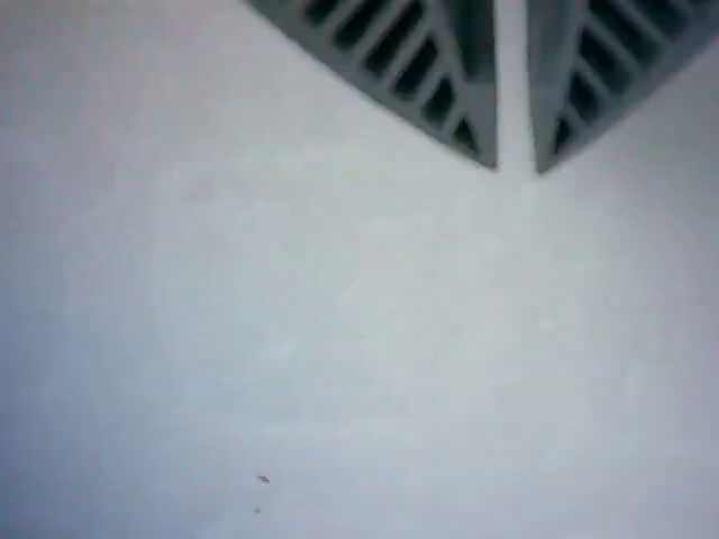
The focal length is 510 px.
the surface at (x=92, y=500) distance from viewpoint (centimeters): 15.3
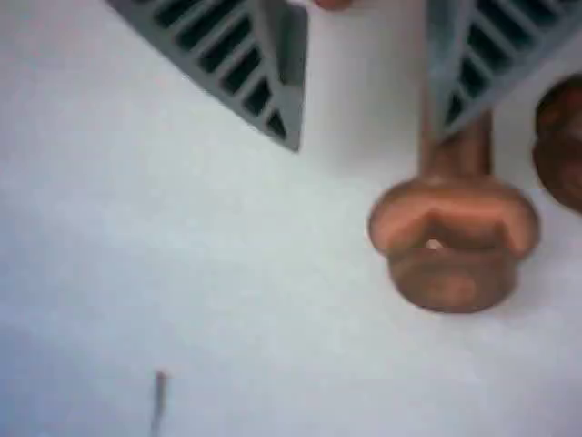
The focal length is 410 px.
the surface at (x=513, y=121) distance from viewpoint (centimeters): 12.8
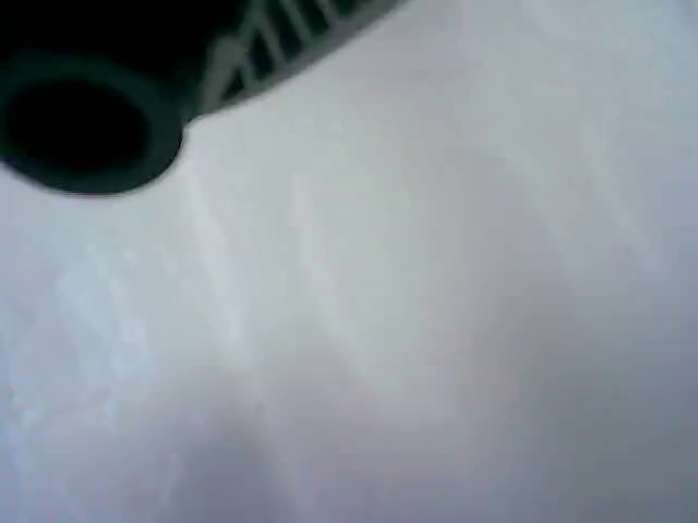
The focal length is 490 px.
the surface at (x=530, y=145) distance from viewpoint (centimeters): 17.7
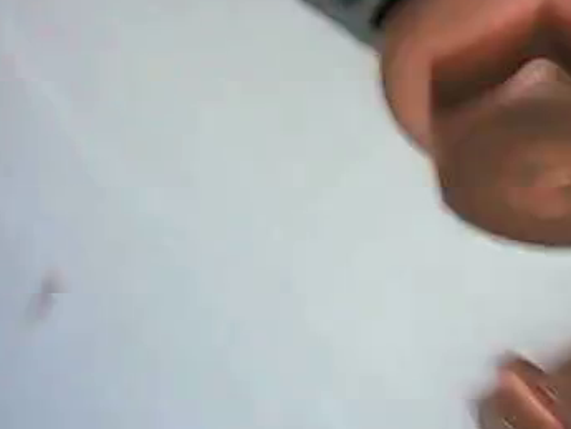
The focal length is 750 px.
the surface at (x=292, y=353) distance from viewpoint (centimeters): 27.4
